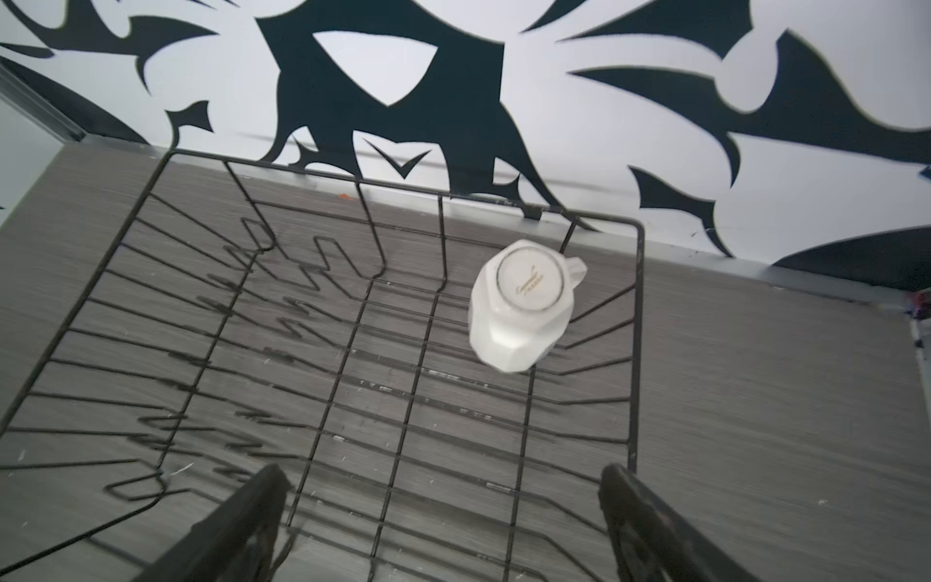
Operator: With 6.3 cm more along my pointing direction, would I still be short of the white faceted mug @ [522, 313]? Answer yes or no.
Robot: yes
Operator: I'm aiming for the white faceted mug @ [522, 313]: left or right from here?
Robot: right
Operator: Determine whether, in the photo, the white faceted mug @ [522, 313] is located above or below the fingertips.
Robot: above
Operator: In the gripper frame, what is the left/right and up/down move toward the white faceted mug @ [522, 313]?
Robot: 5.4 cm to the right, 2.1 cm down
